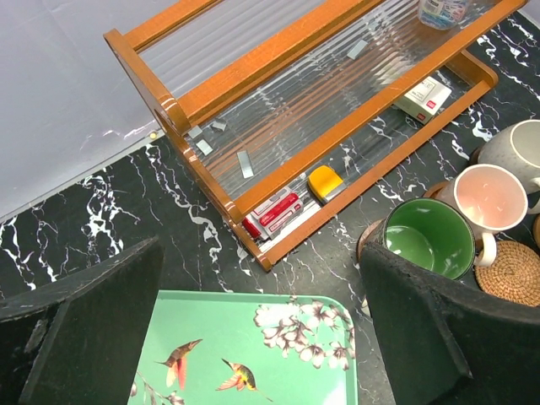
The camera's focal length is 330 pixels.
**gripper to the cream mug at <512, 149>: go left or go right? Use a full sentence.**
From the hand's current position, the cream mug at <512, 149> is to the right.

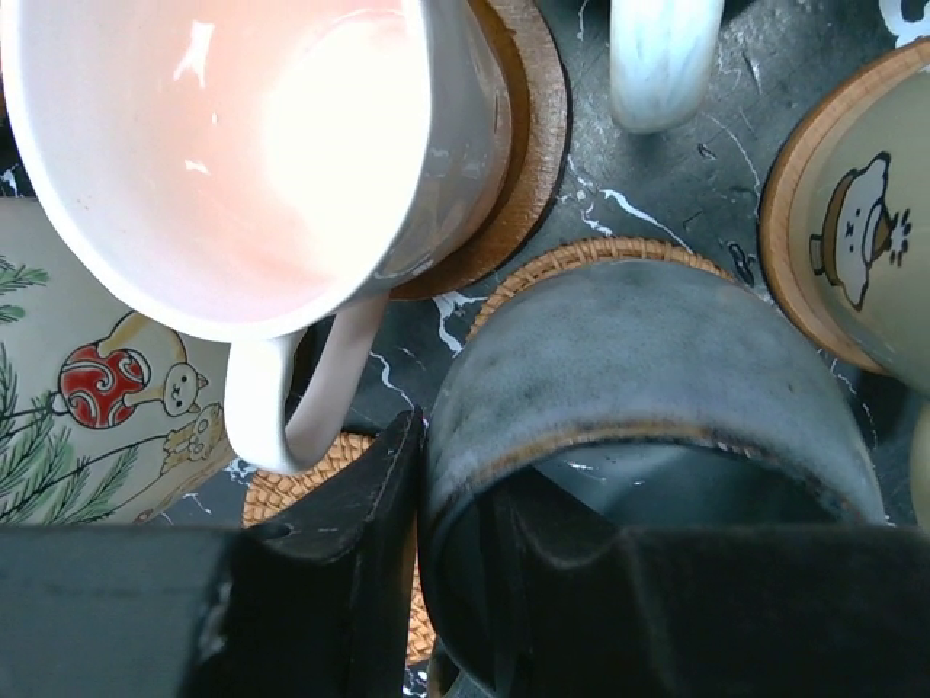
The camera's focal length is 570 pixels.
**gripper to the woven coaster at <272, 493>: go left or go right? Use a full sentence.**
From the hand's current position, the woven coaster at <272, 493> is to the left.

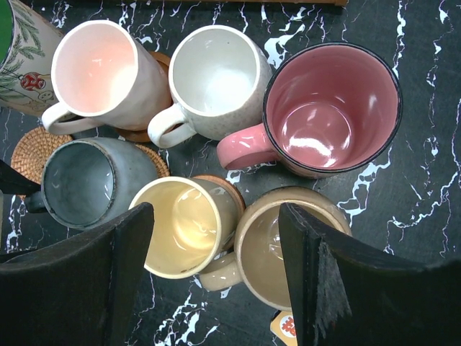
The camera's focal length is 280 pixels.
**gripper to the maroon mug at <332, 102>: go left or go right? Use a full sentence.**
From the hand's current position, the maroon mug at <332, 102> is to the right.

